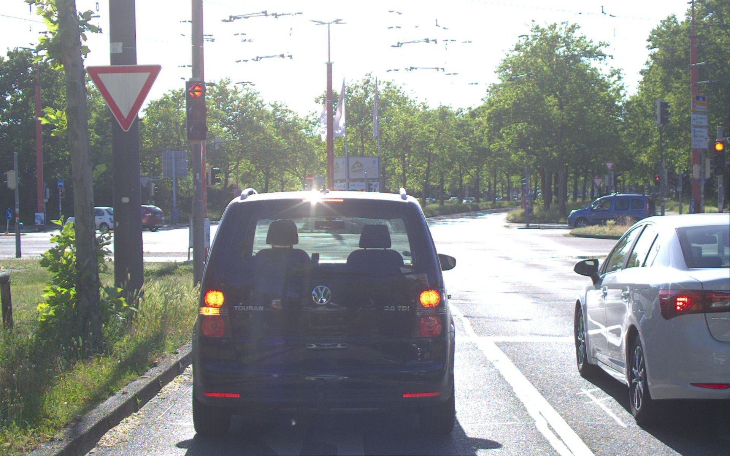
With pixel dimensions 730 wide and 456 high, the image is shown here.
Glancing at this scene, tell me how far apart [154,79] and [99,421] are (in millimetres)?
6693

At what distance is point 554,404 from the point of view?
1005cm

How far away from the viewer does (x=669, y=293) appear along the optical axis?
28.1 ft

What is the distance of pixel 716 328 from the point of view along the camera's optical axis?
822 cm

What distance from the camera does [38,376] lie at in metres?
9.58

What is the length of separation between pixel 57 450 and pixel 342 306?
73.9 inches

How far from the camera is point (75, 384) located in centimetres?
971

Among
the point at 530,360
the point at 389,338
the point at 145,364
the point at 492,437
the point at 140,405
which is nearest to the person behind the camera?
the point at 389,338

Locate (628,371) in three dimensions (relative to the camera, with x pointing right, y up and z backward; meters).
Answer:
(2.03, -1.12, -9.92)

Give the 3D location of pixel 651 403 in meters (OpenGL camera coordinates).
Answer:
(1.99, -1.24, -8.98)

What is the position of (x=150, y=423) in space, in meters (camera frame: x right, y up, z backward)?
(-1.50, -1.40, -9.20)

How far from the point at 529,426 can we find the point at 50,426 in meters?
3.25

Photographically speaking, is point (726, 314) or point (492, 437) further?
point (492, 437)

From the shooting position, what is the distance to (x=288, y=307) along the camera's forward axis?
7.97 m

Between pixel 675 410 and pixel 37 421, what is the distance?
4.16 metres

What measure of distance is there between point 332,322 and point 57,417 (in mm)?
1905

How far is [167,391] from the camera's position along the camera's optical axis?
10530 millimetres

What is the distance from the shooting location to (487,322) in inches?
684

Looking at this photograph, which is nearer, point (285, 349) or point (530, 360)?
point (285, 349)

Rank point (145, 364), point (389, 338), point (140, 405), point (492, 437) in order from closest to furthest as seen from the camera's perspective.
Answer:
point (389, 338)
point (492, 437)
point (140, 405)
point (145, 364)

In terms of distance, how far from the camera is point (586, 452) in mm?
8132

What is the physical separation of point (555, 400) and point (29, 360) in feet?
14.1

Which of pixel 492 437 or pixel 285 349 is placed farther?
pixel 492 437
